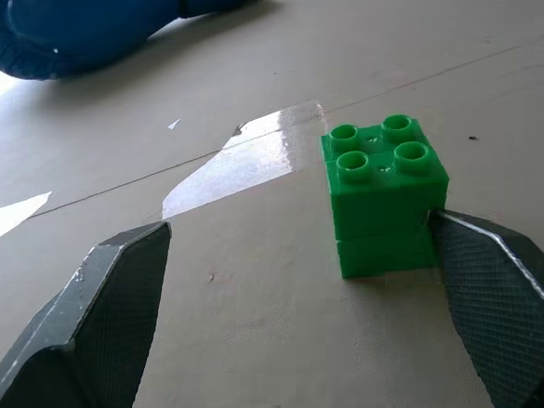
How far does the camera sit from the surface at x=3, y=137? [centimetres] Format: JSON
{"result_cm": 30.2}
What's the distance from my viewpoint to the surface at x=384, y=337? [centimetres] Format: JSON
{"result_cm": 10.2}
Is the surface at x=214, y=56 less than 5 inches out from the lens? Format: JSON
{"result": false}
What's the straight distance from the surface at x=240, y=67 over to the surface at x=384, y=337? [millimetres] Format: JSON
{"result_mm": 236}
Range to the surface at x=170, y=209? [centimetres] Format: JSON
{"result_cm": 16.9}
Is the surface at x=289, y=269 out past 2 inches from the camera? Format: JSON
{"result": true}
